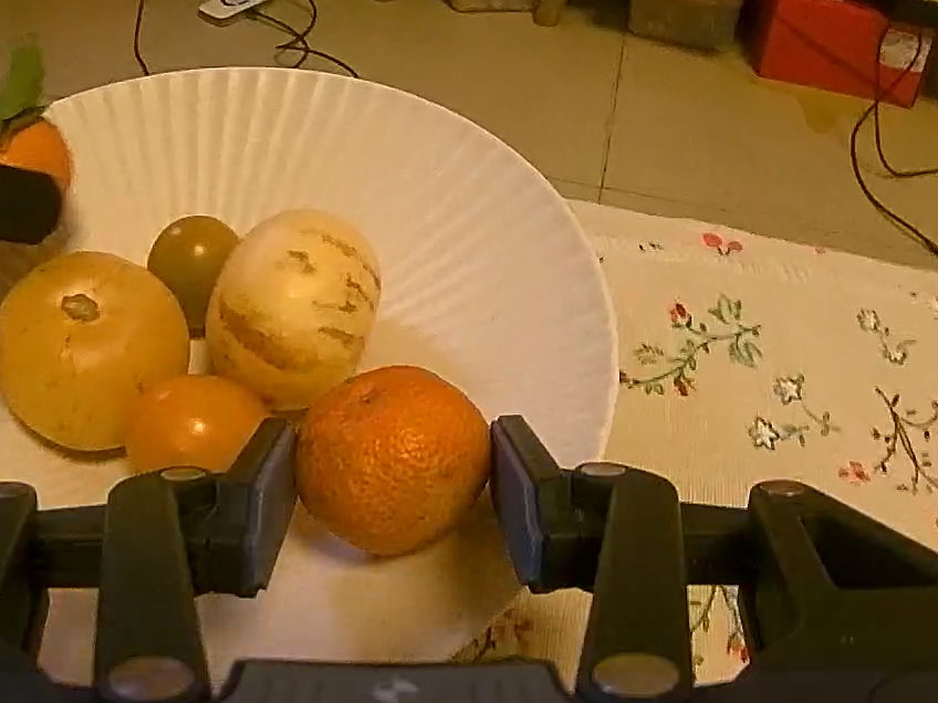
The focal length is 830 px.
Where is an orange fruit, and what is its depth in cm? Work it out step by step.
Location: (395, 451)
Edge pixels: (324, 525), (459, 390)
Size in the image = √((459 - 324)² + (525 - 390)²) = 191 px
Real size ≈ 3.3 cm
Depth = focal length · real size / size in the image = 830 · 3.3 / 191 = 14.3 cm
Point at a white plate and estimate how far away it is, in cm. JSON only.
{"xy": [493, 276], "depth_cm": 21.5}
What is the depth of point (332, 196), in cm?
25.0
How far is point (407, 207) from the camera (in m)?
0.240
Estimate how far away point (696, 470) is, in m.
0.199
